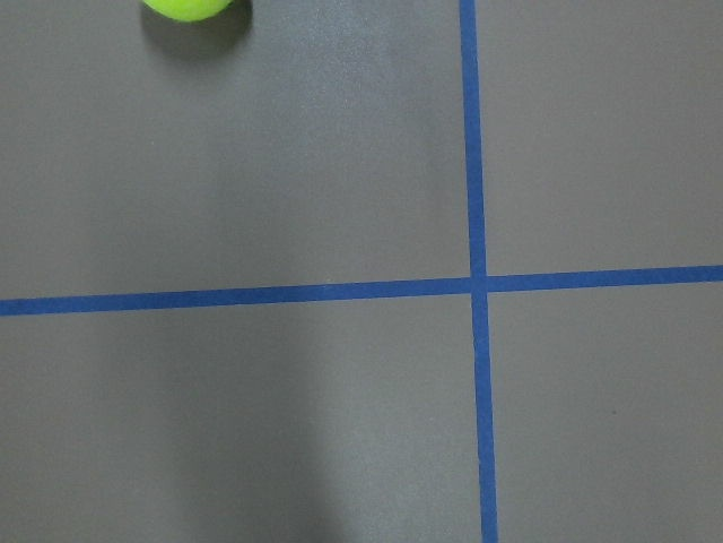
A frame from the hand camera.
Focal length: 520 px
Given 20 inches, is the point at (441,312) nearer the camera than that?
yes

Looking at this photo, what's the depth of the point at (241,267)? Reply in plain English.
I'd estimate 12.8 inches.

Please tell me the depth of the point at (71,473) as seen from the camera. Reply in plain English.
About 12.7 inches from the camera.

